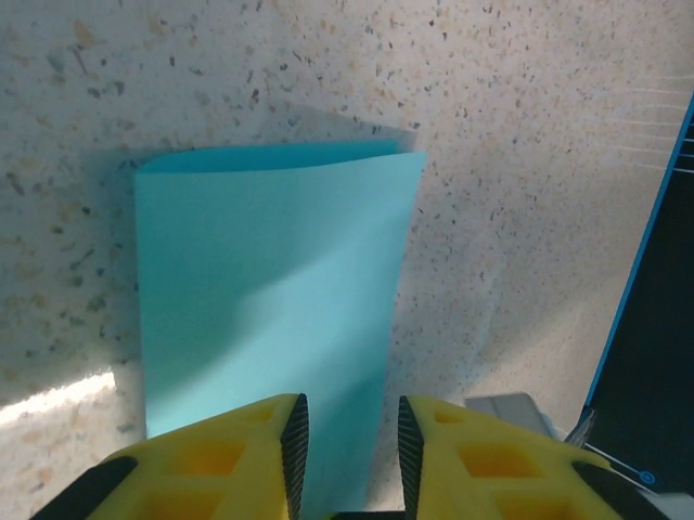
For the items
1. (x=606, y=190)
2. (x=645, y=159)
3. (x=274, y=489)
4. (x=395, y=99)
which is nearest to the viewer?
(x=274, y=489)

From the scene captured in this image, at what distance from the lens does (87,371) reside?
0.09 meters

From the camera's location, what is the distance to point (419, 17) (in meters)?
0.13

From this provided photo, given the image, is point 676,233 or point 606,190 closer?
point 606,190

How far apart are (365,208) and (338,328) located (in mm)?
44

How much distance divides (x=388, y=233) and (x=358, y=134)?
0.04m

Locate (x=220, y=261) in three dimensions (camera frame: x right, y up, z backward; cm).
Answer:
(-3.3, -0.1, -10.9)

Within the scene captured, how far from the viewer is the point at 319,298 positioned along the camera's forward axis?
13.9 cm

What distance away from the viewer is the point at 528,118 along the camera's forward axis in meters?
0.20

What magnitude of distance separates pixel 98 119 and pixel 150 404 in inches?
2.75

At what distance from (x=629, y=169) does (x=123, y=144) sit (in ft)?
1.33

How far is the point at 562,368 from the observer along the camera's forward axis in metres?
0.41

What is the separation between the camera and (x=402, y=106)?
14.0cm

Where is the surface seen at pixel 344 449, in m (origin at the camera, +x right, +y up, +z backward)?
(-0.001, -0.081, -0.179)

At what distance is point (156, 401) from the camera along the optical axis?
109 millimetres

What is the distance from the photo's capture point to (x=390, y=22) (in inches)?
4.92

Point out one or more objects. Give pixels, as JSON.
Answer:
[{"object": "blue edge strip", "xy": [635, 267]}]

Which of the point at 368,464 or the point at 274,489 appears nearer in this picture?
the point at 274,489
